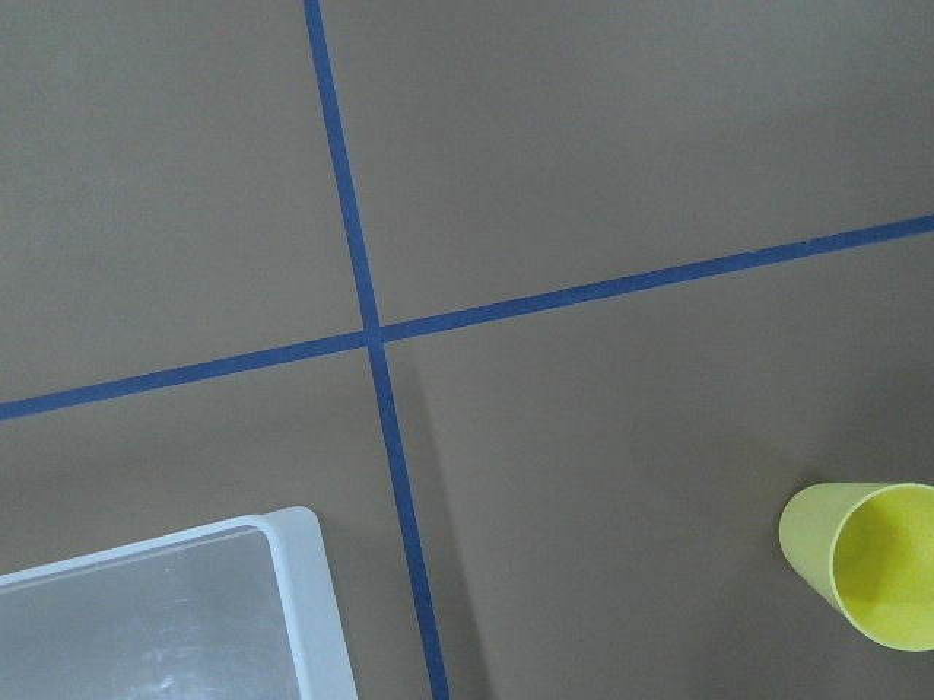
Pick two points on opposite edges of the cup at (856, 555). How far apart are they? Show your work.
Physical size: about 7.2 cm
Edge pixels: (856, 483), (856, 626)
Size in pixels = 626 - 483 = 143 px
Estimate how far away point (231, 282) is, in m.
0.413
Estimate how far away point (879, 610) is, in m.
0.349
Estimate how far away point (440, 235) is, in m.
0.412
